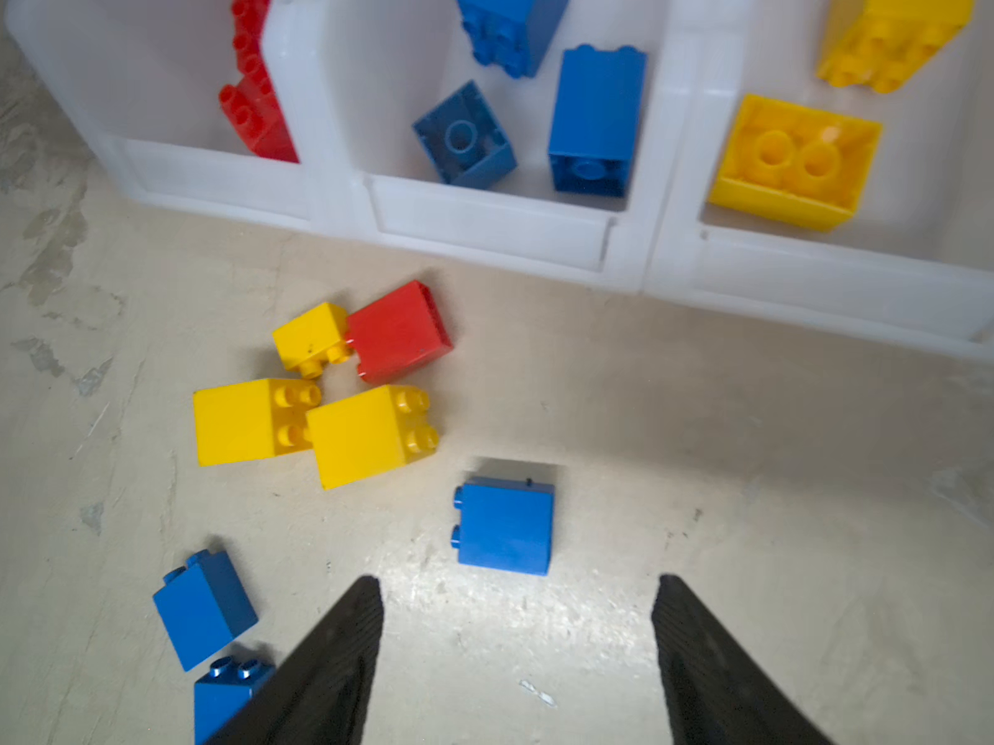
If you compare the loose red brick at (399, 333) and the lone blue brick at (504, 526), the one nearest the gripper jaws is the lone blue brick.
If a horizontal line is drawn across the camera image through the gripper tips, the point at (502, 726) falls below it.
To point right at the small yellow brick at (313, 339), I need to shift 9.3 centimetres to the left and 1.0 centimetres up.
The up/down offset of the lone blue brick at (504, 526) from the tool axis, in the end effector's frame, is 4.7 centimetres down.
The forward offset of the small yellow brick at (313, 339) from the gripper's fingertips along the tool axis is 11.9 centimetres.
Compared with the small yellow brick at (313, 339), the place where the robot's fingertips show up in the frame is lower.
